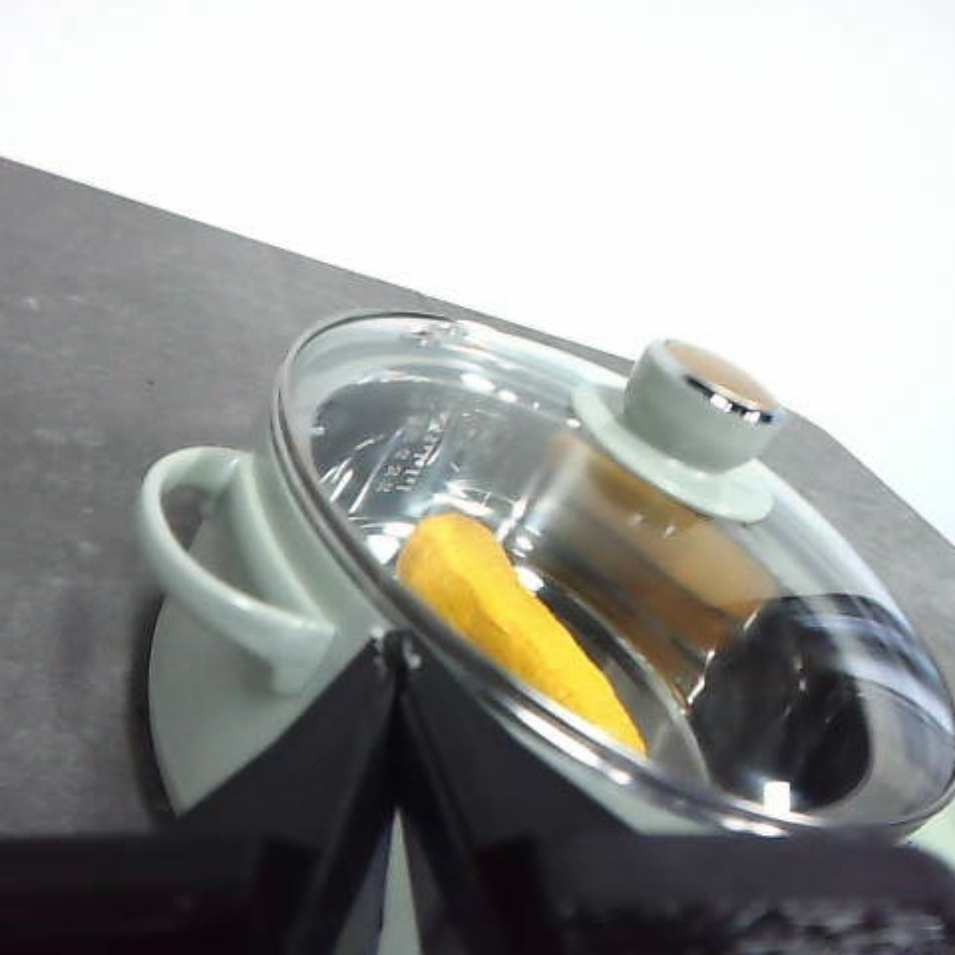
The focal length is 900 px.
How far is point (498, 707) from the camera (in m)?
0.206
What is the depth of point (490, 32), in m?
0.766
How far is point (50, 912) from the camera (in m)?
0.052
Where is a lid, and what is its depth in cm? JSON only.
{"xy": [784, 695], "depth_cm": 34.3}
